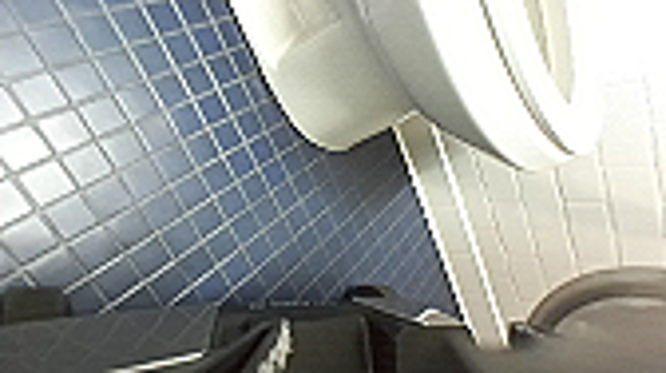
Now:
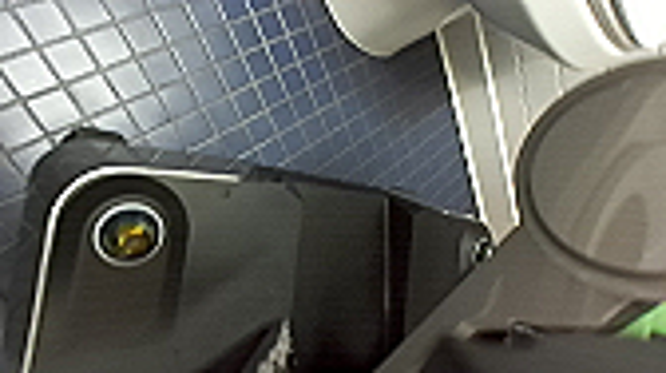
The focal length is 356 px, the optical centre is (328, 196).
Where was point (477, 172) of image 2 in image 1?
[446, 249]
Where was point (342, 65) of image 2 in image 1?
[303, 164]
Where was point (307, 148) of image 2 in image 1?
[273, 255]
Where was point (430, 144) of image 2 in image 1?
[397, 228]
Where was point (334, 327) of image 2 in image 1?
out of view
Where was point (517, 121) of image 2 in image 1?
[477, 198]
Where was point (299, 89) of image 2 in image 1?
[260, 195]
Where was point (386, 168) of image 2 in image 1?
[357, 260]
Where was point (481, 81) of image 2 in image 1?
[438, 163]
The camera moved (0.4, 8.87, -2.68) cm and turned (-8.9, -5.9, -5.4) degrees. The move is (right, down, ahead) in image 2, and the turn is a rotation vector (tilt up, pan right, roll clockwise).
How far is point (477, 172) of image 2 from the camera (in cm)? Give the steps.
In image 1: (446, 249)
Lens distortion: small
Without the rotation = (446, 249) rotated by (8.9, 5.9, 5.4) degrees = (483, 207)
Shift in y = 207 - 172 = 35 px
Pixels from centre = 207 - 196 = 11 px
Depth = (focal length × move down - pixels from centre × move ahead) / shift = (356 × 8.87 - 11 × (-2.68)) / 35 = (3157.72 - (-29.48)) / 35 = 3187.2 / 35 = 91.1 cm
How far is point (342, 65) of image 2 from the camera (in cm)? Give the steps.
In image 1: (303, 164)
Lens distortion: small
Without the rotation = (303, 164) rotated by (8.9, 5.9, 5.4) degrees = (345, 107)
Shift in y = 107 - 65 = 42 px
Pixels from centre = 107 - 196 = -89 px
Depth = (focal length × move down - pixels from centre × move ahead) / shift = (356 × 8.87 - (-89) × (-2.68)) / 42 = (3157.72 - 238.52) / 42 = 2919.2 / 42 = 69.5 cm
